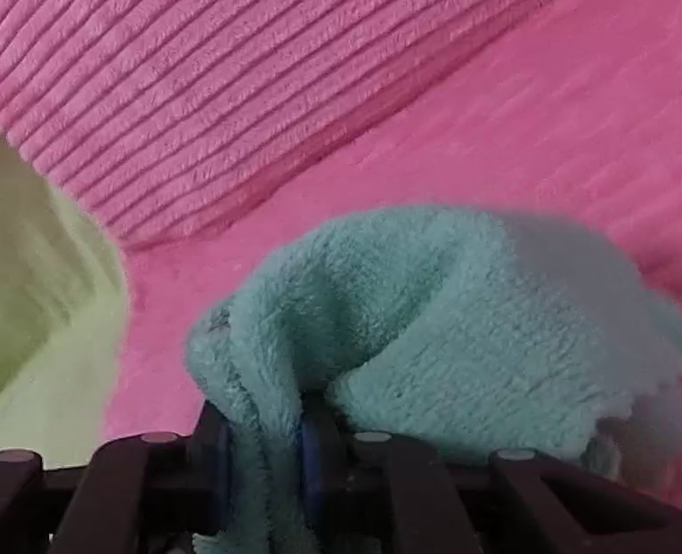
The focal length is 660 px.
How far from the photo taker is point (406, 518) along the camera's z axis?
0.244 ft

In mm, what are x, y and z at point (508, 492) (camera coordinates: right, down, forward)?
(23, 29, 83)

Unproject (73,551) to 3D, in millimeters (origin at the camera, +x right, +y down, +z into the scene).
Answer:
(-28, 30, 63)

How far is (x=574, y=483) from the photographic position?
84 mm

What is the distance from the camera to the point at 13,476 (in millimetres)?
76

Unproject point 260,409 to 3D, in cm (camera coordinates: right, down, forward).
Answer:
(-1.4, 2.4, 11.7)

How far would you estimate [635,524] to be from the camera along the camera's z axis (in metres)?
0.07

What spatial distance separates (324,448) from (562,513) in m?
0.04

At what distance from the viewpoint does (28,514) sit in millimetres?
75

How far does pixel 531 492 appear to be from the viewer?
81mm

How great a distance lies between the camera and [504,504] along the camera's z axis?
0.273 feet

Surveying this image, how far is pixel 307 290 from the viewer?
122 mm

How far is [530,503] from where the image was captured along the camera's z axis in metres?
0.08
